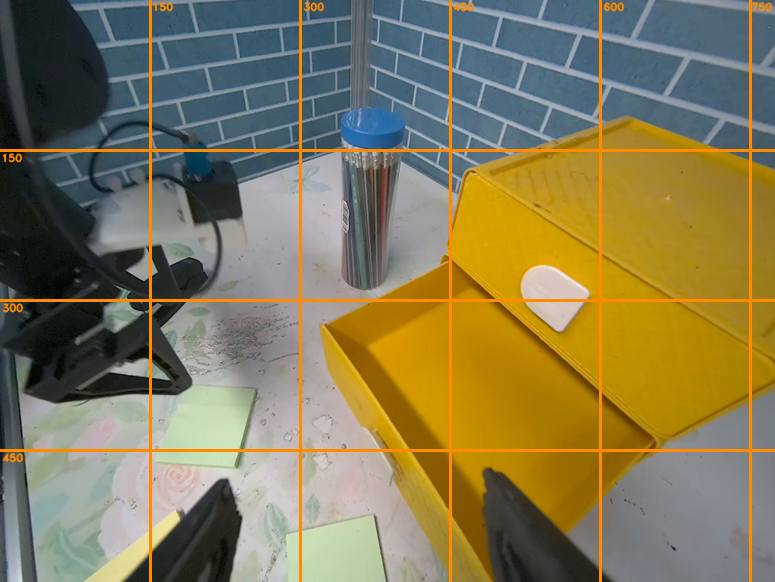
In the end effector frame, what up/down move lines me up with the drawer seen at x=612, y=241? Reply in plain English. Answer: Around 1.2 inches up, I think.
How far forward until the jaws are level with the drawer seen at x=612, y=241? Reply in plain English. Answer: That'd be 5.0 inches.
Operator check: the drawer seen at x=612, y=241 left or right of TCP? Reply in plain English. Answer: right
